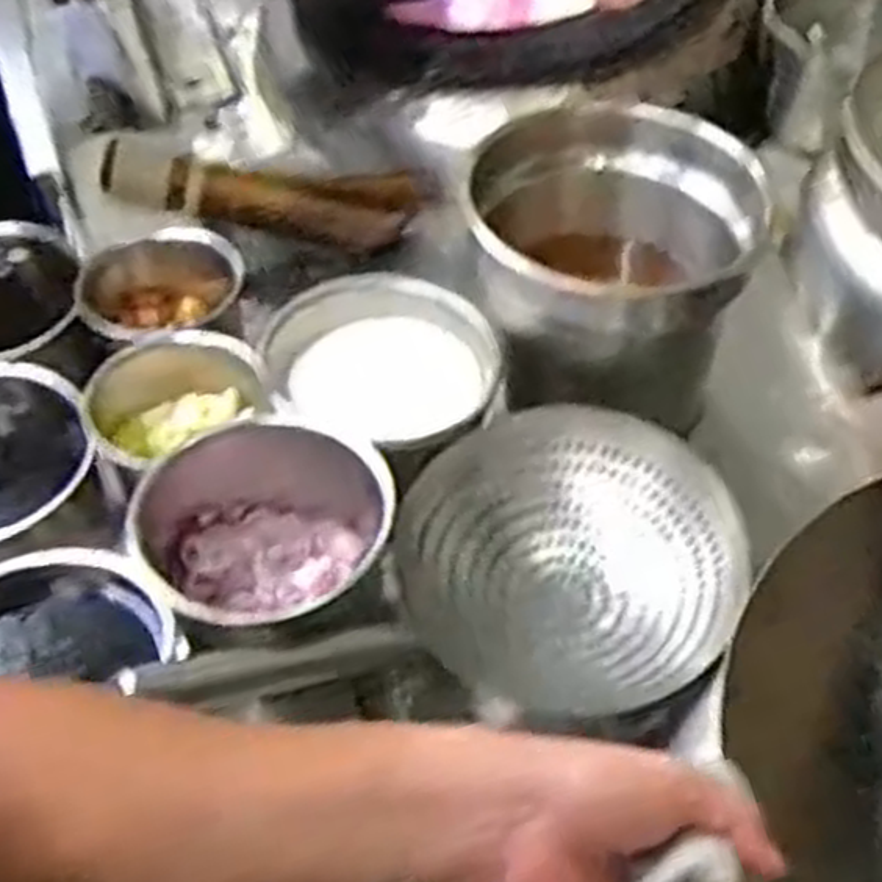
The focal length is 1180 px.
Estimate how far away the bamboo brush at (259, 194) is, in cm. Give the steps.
Edge pixels: (91, 149), (428, 199)
True span across the view ~ 32.7 cm
Span in the image = sqrt((428 - 91)**2 + (199 - 149)**2) = 341 px
Distance = focal length * true span / span in the image = 1180 * 32.7 / 341 = 113.2 cm
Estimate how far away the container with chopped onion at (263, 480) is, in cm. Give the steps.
Edge pixels: (126, 523), (393, 523)
True span across the view ~ 17.9 cm
Span in the image = 393 - 126 = 267 px
Distance = focal length * true span / span in the image = 1180 * 17.9 / 267 = 79.1 cm
